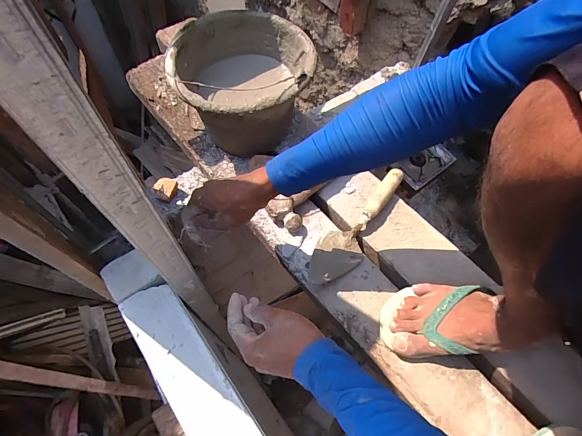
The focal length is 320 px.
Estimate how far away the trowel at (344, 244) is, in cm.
57.8
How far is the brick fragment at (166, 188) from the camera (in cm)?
65.0
